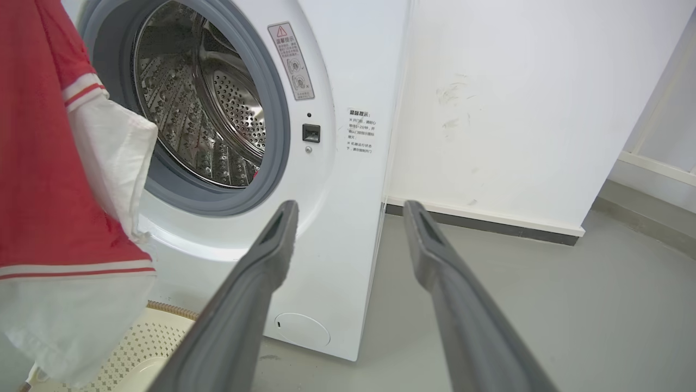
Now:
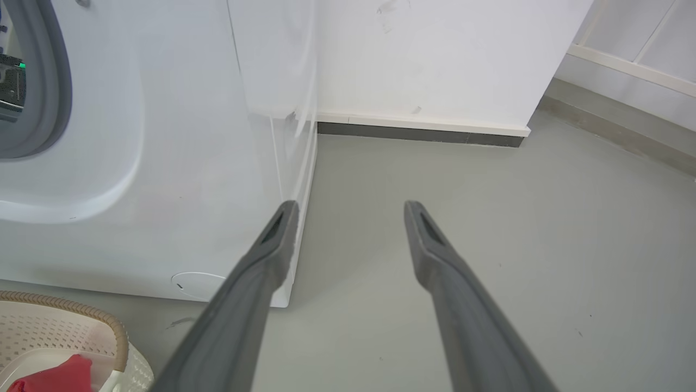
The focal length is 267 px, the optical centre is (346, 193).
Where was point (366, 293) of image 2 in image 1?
[423, 363]
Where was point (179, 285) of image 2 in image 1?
[279, 323]
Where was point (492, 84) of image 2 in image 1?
[544, 187]
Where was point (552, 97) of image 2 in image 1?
[607, 199]
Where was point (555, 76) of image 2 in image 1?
[611, 179]
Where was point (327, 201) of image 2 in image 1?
[389, 273]
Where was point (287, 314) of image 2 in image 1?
[351, 369]
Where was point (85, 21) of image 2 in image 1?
[305, 157]
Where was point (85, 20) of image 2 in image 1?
[305, 157]
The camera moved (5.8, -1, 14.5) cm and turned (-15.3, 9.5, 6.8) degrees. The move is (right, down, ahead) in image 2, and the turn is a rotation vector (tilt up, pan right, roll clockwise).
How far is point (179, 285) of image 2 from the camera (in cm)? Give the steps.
Match in image 1: (279, 323)
Lens distortion: small
Corrected for the turn = (279, 323) rotated by (15.3, -9.5, -6.8) degrees = (250, 256)
Parallax in x = 250 - 179 = 71 px
Pixels from centre = 250 - 346 = -96 px
Depth = (focal length * move right - pixels from centre * move ahead) / parallax = (267 * 5.8 - (-96) * 14.5) / 71 = (1548.6 - (-1392)) / 71 = 2940.6 / 71 = 41.4 cm
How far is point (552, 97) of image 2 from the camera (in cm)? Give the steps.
Match in image 1: (607, 199)
Lens distortion: too large to triangulate
Depth: about 110.9 cm
